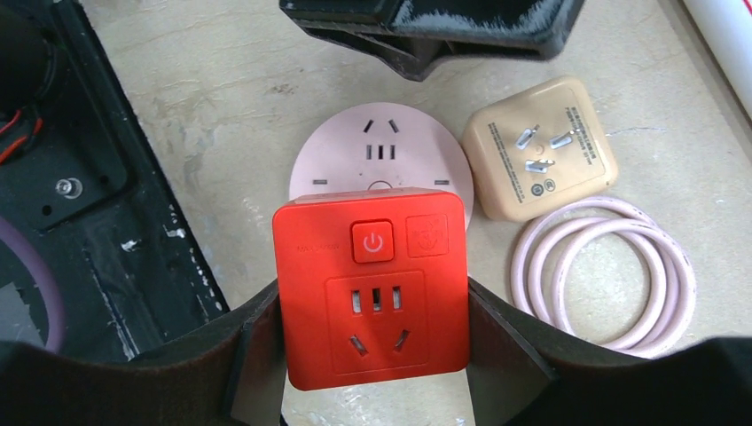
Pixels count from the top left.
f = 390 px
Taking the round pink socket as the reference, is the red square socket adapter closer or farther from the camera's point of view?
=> closer
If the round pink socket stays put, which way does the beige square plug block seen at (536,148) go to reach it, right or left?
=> left
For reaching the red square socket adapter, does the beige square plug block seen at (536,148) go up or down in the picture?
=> down
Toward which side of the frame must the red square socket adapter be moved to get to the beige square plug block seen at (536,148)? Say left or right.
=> right
